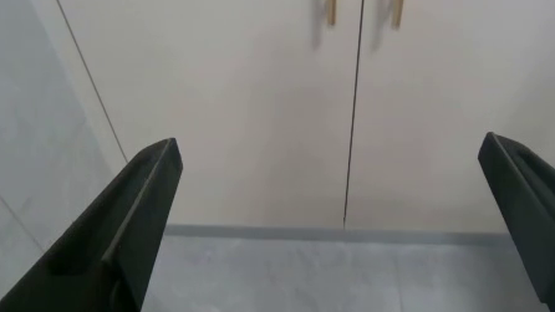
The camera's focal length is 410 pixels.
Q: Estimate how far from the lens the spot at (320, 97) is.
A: 60.2 centimetres from the camera.
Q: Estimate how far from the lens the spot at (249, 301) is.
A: 83.1 centimetres from the camera.
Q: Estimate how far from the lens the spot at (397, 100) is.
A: 59.1 centimetres from the camera.
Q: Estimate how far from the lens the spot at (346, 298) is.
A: 81.7 centimetres from the camera.
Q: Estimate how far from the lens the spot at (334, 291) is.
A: 83.2 centimetres from the camera.
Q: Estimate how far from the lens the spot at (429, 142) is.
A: 64.0 centimetres from the camera.
